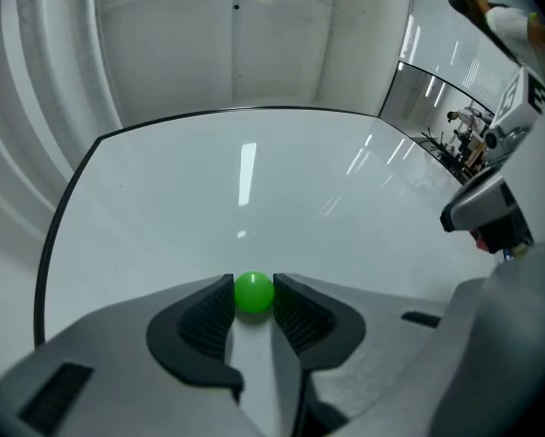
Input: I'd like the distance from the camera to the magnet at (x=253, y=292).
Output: 10.4 centimetres
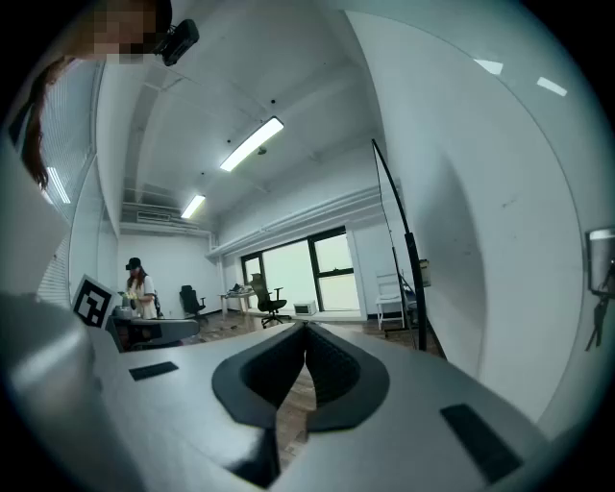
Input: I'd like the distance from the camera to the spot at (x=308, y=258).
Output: 334.9 centimetres
